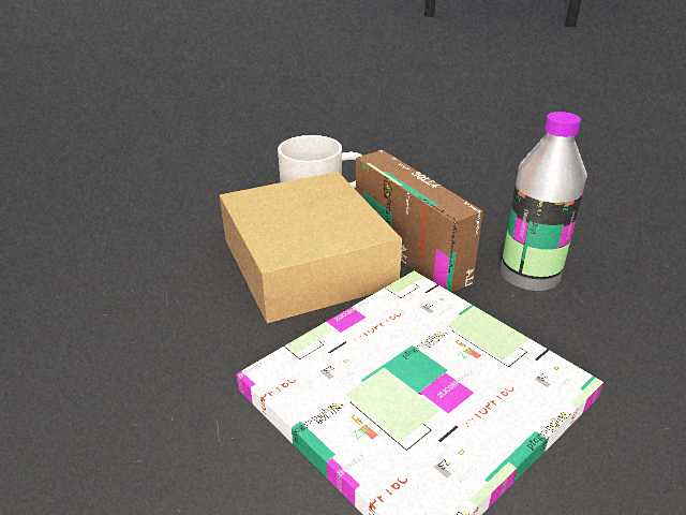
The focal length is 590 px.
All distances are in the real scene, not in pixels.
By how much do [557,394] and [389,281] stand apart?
209 millimetres

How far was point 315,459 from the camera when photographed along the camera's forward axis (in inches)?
17.49

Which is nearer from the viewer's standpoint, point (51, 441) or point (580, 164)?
point (51, 441)

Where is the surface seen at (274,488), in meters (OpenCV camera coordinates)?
(-0.050, 0.171, 0.436)

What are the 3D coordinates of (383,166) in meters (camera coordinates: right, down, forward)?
(0.046, -0.103, 0.669)

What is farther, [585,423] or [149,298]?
[149,298]

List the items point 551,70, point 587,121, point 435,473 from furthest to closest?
point 551,70, point 587,121, point 435,473

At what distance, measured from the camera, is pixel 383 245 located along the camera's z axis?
59.4 cm

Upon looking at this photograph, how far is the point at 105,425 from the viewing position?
1.589 feet

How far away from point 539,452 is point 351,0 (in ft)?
5.560

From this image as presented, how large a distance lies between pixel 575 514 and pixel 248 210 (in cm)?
42.3

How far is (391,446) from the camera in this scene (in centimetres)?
44.1

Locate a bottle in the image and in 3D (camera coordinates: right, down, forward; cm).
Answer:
[545, 207], at (19.7, -4.9, 57.3)

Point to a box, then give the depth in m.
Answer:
(418, 400), 0.477 m

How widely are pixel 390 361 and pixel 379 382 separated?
27mm

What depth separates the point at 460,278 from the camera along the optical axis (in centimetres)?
62.2

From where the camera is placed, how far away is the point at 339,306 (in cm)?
60.9

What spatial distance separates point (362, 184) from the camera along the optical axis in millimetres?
696

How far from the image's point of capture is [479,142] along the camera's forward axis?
0.949 m
